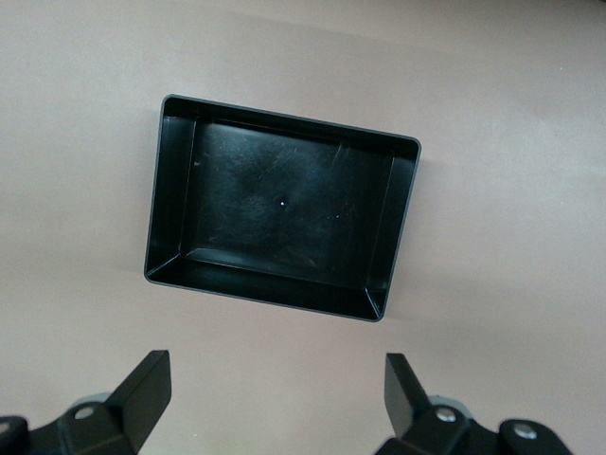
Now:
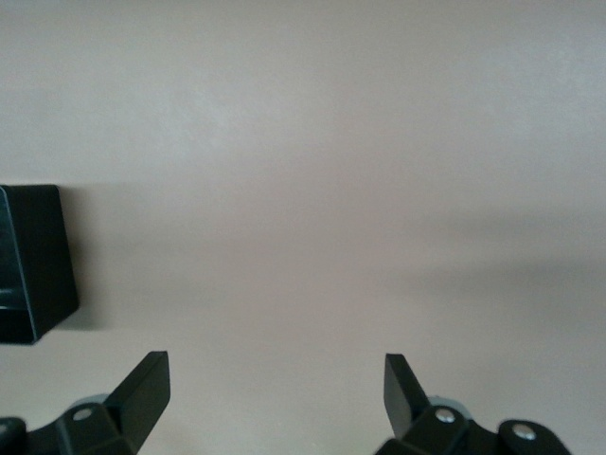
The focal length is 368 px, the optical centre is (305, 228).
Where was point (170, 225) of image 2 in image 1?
[102, 182]
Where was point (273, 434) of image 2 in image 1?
hidden
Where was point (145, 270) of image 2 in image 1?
[62, 221]
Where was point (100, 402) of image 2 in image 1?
on the gripper
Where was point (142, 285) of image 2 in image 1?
[55, 236]
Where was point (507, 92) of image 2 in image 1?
[444, 144]
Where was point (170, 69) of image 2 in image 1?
[143, 30]
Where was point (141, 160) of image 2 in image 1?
[89, 110]
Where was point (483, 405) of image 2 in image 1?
[361, 423]
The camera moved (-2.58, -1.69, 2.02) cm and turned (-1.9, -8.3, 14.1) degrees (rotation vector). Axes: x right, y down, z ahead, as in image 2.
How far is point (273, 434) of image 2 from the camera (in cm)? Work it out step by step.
In image 1: hidden, so can't triangulate
Estimated depth ≈ 63.7 cm
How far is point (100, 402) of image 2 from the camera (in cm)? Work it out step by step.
In image 1: it moves with the camera, so can't triangulate
Estimated depth ≈ 11.3 cm
